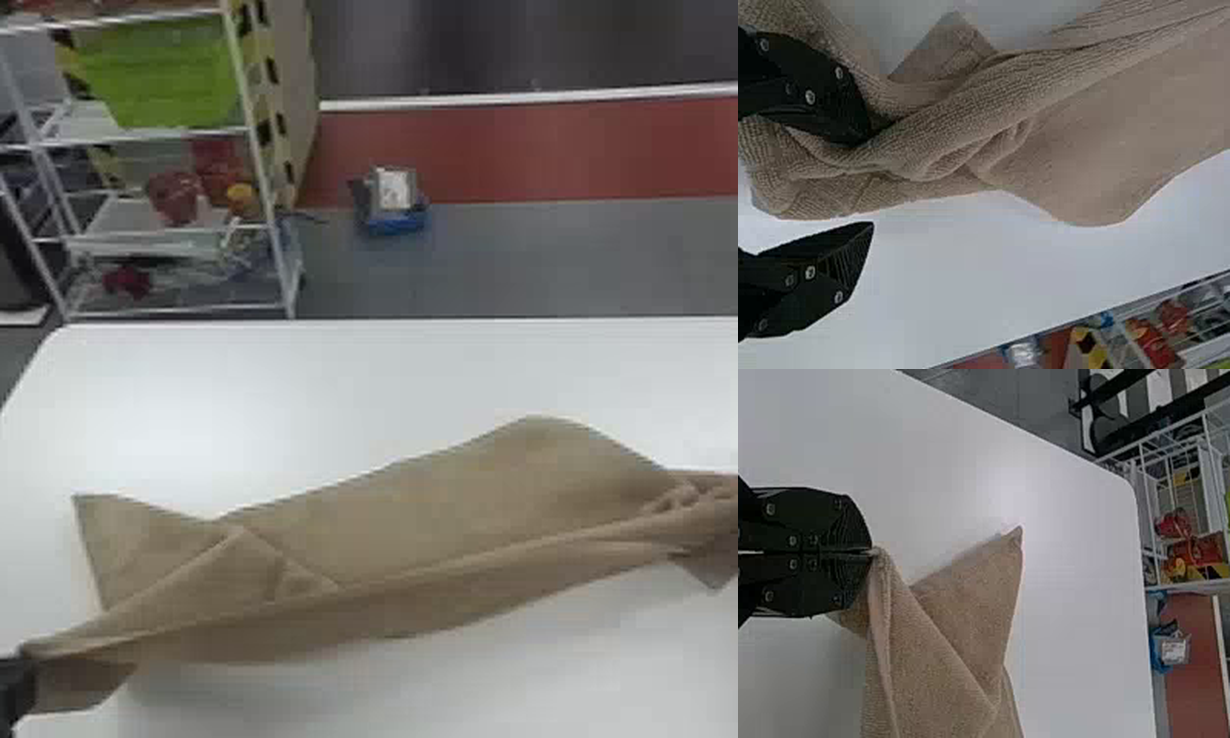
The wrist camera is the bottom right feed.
Prompt: Give me the range from the camera to the towel at (x=941, y=652). I need it in inches. Just the number.
Response: 10.7

Prompt: Please compare the spot at pixel (x=979, y=703) and the spot at pixel (x=1200, y=451) and say which is nearer to the camera.
Response: spot at pixel (x=979, y=703)

Prompt: Is the distance from the camera to the spot at pixel (x=1029, y=473) smaller than the distance from the camera to the spot at pixel (x=978, y=402)? Reply YES or NO.
Response: YES

Prompt: Which is the more faraway one, the spot at pixel (x=1101, y=434) or the spot at pixel (x=1016, y=391)?
Response: spot at pixel (x=1101, y=434)

Prompt: Report the point-to-point distance between the spot at pixel (x=979, y=703) and the towel at (x=941, y=652). I need it in inches. Just the number.
Response: 2.5

